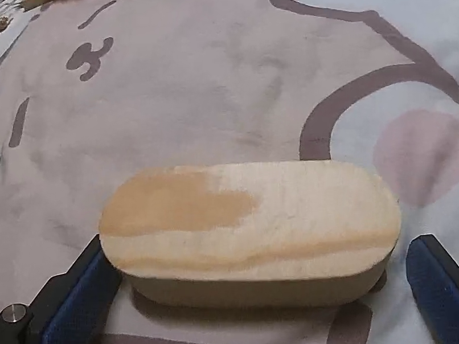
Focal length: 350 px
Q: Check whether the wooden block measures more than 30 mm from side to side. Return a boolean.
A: True
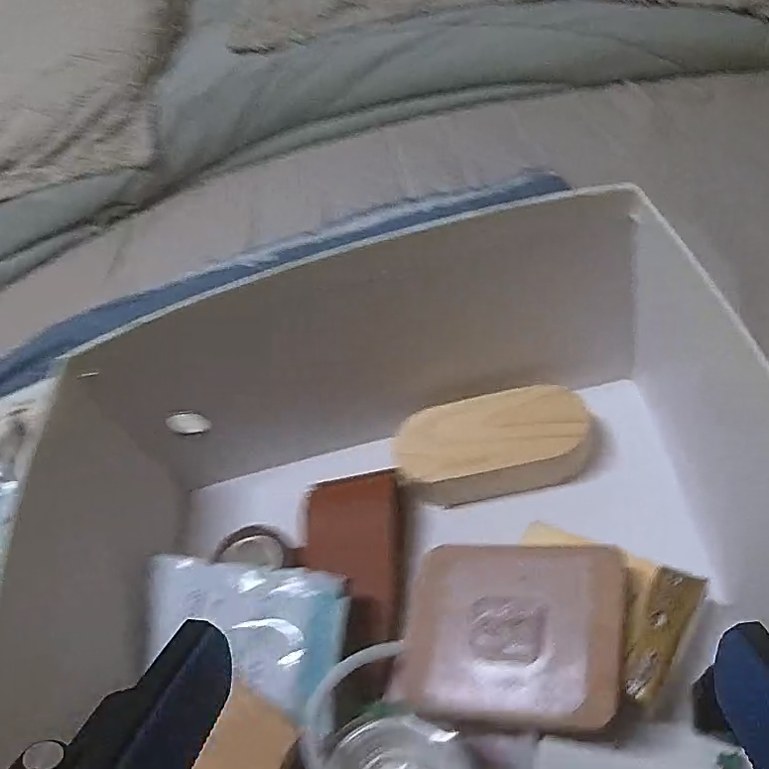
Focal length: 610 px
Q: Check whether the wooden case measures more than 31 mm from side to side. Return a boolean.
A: True
